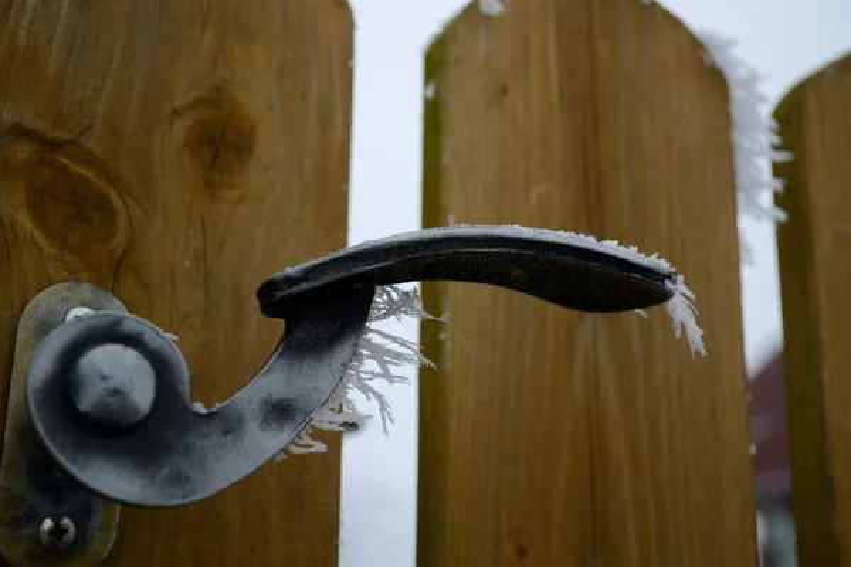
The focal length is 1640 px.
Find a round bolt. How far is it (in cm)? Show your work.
Pixel: (112, 386)
Edge pixels: (74, 367), (152, 403)
Apparent size = sqrt((152 - 74)**2 + (403 - 367)**2) = 86 px
Real size ~ 1.7 cm
Depth = focal length * real size / apparent size = 1640 * 1.7 / 86 = 32.4 cm
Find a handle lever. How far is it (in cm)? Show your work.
Pixel: (322, 312)
Edge pixels: (44, 442), (651, 261)
Apparent size = sqrt((651 - 44)**2 + (442 - 261)**2) = 633 px
Real size ~ 12.8 cm
Depth = focal length * real size / apparent size = 1640 * 12.8 / 633 = 33.2 cm
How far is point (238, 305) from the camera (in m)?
0.407
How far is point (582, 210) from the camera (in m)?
0.492
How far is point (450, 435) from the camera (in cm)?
45.5
